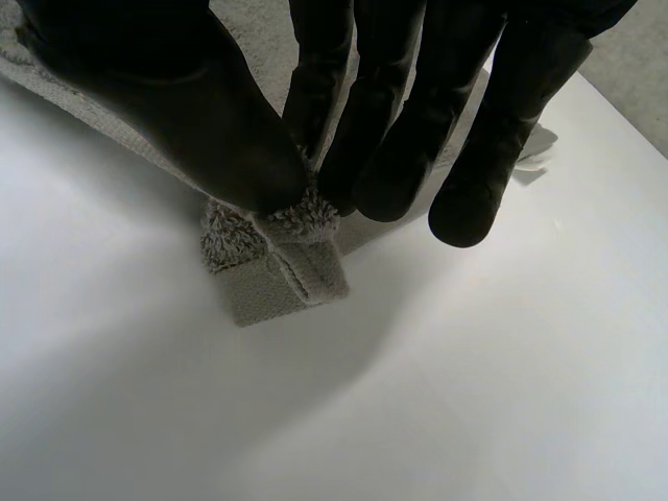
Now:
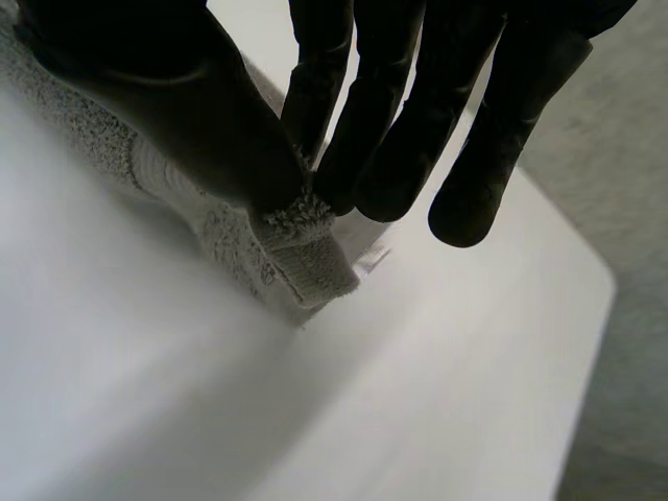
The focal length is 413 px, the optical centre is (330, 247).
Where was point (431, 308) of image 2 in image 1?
[630, 384]
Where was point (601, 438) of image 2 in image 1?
out of view
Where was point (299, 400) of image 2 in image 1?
out of view
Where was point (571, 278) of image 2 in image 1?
out of view
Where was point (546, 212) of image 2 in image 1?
out of view
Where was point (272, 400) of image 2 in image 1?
out of view
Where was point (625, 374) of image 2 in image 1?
out of view
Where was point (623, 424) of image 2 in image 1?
out of view
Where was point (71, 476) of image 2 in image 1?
out of view
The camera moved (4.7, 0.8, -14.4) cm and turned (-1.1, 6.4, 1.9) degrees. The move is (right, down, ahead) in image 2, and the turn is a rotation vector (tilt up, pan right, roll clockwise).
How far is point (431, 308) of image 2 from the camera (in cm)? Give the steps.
In image 1: (630, 384)
Lens distortion: small
With the camera's turn undone = (630, 384) rotated by (1.1, -6.4, -1.9) degrees = (567, 358)
Disparity in x = 567 − 431 = 136 px
Pixels from centre = 567 − 330 = 237 px
Depth = (focal length × move right − pixels from centre × move ahead) ÷ disparity = (413 × 4.7 − 237 × (-14.4)) ÷ 136 = (1941.1 − (-3412.8)) ÷ 136 = 5353.9 ÷ 136 = 39.4 cm
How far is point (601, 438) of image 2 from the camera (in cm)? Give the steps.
In image 1: out of view, so can't triangulate
Estimated depth ≈ 80.3 cm
